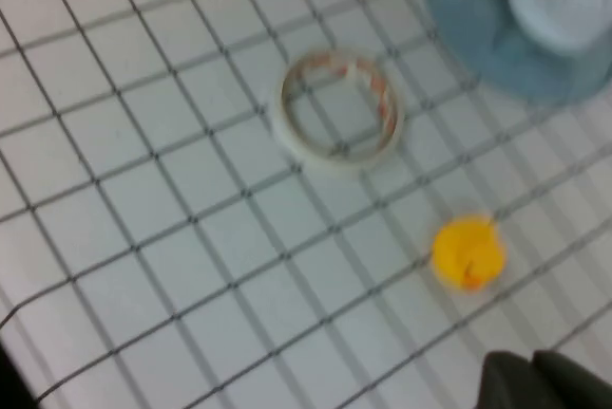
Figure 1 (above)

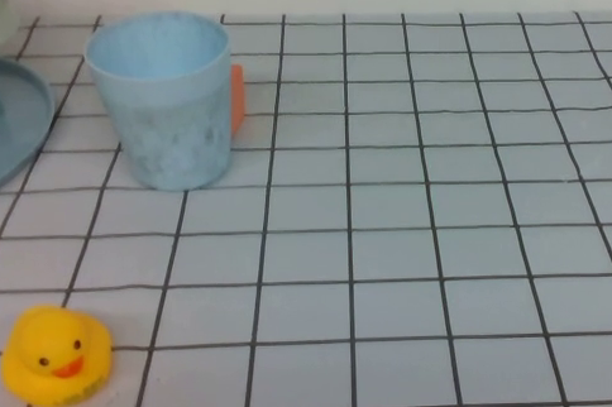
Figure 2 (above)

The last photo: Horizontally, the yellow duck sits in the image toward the left.
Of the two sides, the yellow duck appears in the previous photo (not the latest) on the right.
